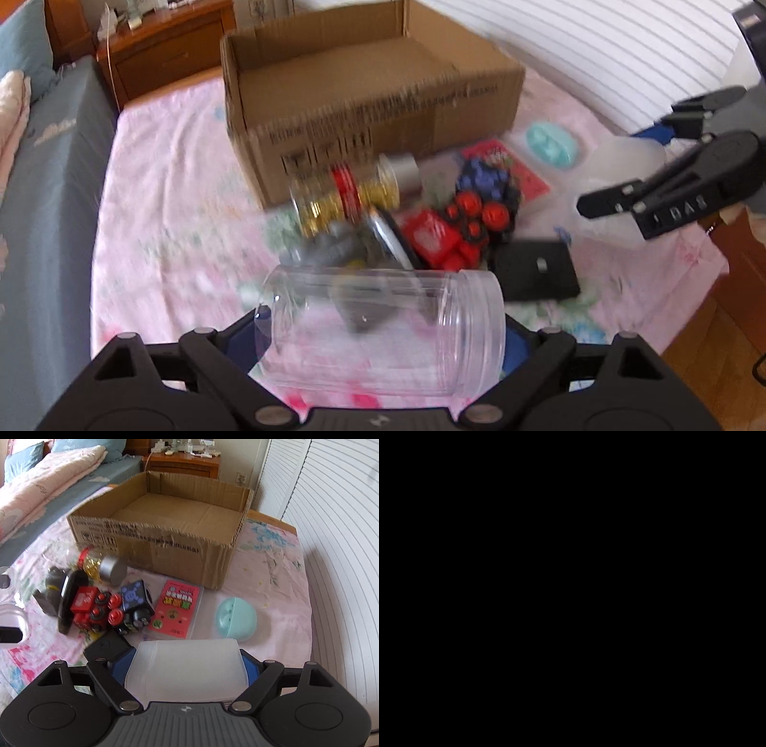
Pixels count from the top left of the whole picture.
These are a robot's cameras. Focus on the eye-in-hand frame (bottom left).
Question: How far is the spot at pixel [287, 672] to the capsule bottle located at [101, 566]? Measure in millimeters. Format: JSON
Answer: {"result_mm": 230}

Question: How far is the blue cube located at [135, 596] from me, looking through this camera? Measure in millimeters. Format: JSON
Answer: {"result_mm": 203}

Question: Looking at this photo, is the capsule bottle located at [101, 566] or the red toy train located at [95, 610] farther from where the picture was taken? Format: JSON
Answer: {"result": "capsule bottle"}

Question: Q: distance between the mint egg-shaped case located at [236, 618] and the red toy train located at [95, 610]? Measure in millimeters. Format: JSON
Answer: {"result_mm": 160}

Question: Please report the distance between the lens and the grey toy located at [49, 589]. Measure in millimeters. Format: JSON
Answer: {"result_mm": 196}

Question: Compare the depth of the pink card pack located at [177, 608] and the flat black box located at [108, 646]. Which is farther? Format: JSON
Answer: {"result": "pink card pack"}

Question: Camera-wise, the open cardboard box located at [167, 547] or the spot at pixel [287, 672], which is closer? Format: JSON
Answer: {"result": "spot at pixel [287, 672]"}

